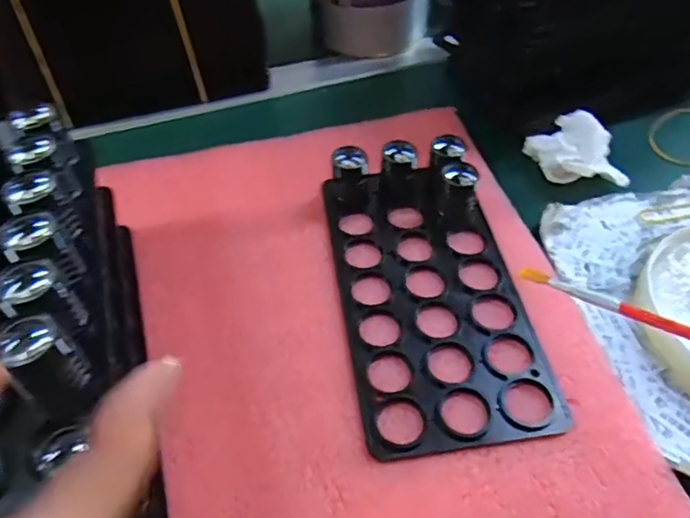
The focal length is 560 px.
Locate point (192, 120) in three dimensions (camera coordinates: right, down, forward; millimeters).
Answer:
(-124, -113, 459)

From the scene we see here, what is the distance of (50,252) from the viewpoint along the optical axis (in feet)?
0.755

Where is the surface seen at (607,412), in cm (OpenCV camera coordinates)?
(12.9, 7.6, 27.8)

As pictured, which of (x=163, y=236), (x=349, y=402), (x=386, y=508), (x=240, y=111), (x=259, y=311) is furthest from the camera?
(x=240, y=111)

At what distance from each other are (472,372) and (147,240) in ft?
0.702

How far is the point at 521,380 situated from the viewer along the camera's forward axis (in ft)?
0.943

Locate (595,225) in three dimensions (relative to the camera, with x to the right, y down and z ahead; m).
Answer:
(0.163, -0.021, 0.366)

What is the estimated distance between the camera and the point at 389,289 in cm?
32.6

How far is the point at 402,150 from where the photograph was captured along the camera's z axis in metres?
0.352

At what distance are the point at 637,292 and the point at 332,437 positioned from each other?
0.195 m

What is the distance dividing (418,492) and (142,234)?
22.9cm

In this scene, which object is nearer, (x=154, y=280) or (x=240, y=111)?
(x=154, y=280)

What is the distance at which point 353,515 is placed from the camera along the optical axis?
25.0cm

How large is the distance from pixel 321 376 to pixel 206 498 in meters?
0.078

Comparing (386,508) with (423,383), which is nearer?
(386,508)

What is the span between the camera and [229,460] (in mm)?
265

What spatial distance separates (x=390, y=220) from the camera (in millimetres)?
362

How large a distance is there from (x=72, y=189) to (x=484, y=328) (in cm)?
22.2

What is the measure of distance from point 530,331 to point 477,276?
0.145 feet

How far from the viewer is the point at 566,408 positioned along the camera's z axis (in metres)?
0.276

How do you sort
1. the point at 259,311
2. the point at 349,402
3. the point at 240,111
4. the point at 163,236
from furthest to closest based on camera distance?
1. the point at 240,111
2. the point at 163,236
3. the point at 259,311
4. the point at 349,402

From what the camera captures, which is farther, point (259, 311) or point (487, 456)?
point (259, 311)

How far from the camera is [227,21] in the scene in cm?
45.6
